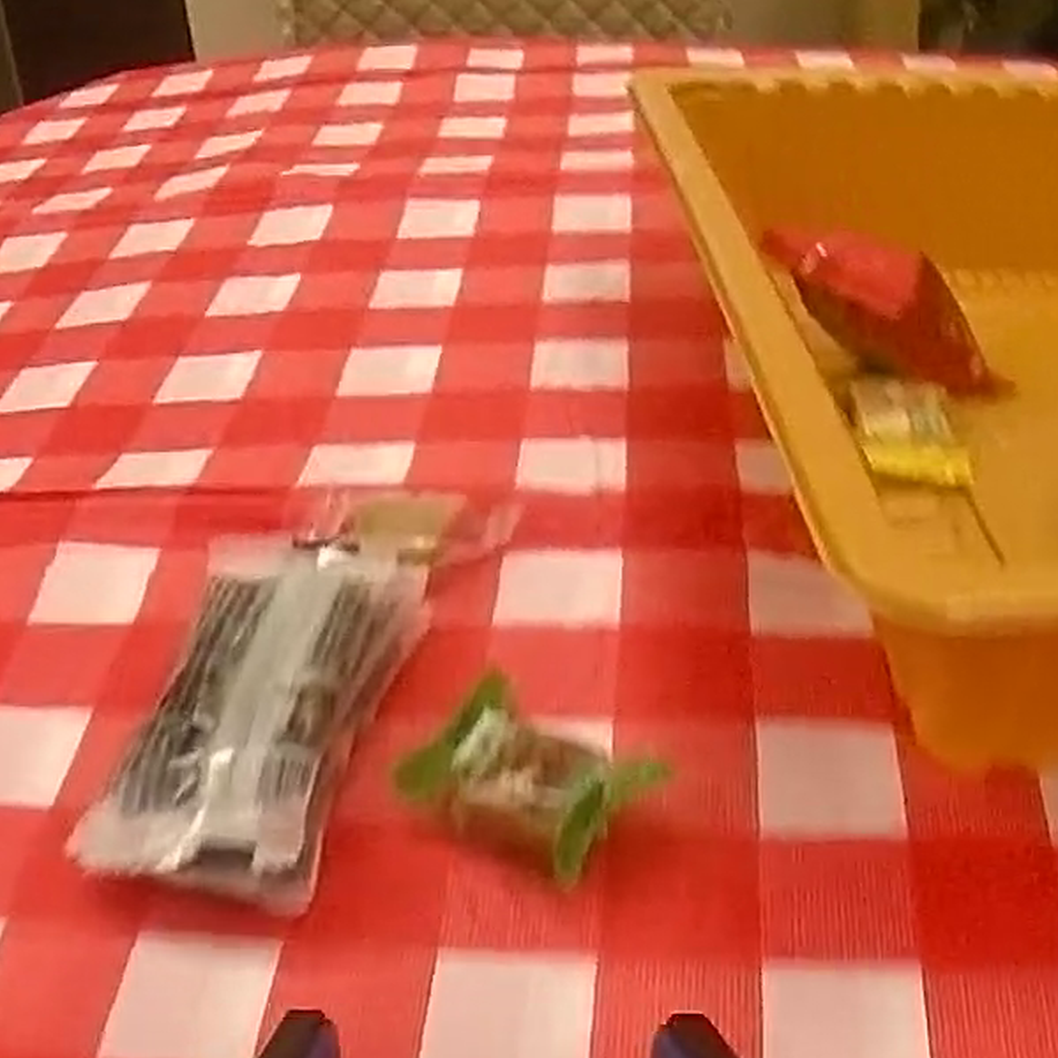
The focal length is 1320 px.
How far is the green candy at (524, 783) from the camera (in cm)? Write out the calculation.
Actual size: about 2.4 cm
Edges: (491, 843), (554, 731)
Size in pixels = sqrt((554 - 491)^2 + (843 - 731)^2) = 129 px
Depth = focal length * actual size / size in pixels = 1320 * 2.4 / 129 = 24.6 cm
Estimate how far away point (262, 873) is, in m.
0.225
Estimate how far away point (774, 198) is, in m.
0.386
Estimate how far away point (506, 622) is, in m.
0.285
